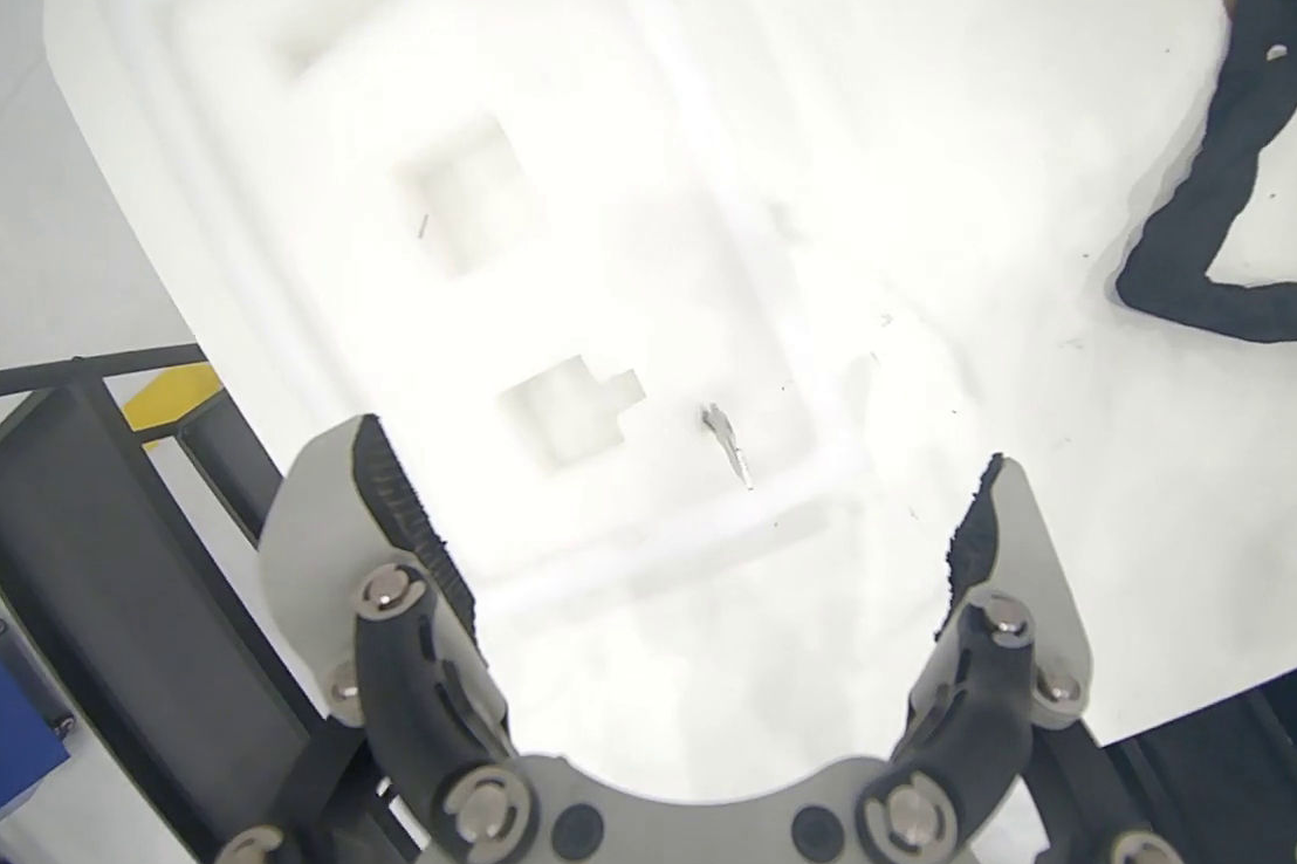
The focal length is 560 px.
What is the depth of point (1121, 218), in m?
0.214
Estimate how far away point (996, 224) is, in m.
0.220
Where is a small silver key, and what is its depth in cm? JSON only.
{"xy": [726, 438], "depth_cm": 21.6}
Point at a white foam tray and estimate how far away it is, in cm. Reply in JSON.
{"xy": [375, 46], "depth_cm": 19.8}
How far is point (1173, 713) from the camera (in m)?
0.263
